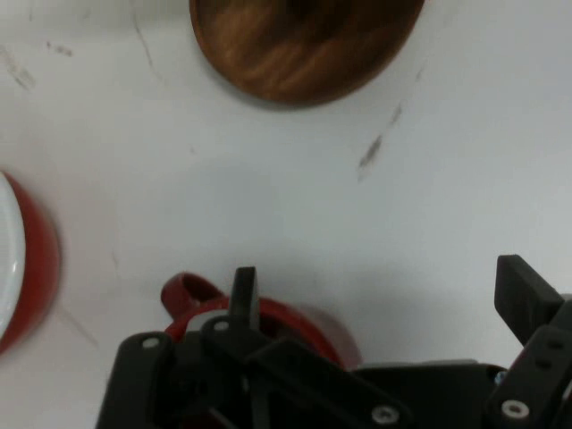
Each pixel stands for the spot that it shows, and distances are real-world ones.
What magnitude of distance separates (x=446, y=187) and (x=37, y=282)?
0.242m

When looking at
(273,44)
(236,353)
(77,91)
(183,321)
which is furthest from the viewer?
(77,91)

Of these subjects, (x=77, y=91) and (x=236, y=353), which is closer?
(x=236, y=353)

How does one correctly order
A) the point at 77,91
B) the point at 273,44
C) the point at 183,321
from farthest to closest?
the point at 77,91, the point at 273,44, the point at 183,321

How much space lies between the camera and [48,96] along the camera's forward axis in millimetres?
380

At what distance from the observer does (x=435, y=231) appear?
30.3 centimetres

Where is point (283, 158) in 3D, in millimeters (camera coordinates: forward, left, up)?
(331, 2, 34)

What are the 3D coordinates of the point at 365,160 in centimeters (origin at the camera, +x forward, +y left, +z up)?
(31.7, -4.7, 3.1)

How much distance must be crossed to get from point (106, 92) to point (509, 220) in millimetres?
267

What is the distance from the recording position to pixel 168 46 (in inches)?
14.16

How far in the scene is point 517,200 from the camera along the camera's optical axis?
29.4cm

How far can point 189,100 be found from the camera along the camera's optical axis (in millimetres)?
352

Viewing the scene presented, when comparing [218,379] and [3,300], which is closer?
[218,379]

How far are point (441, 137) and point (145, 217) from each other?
0.623 feet

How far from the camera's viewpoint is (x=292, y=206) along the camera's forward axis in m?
0.326

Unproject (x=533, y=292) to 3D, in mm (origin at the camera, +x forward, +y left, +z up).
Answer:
(156, -71, -23)

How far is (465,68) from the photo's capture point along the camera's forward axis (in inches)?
12.12

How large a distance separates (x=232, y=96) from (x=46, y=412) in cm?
23.7

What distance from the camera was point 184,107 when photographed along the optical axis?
35.2 centimetres

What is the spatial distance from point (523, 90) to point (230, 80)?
169 mm

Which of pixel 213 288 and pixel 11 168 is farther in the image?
pixel 11 168

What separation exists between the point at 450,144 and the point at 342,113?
2.56 inches

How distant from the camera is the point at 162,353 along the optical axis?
0.124m
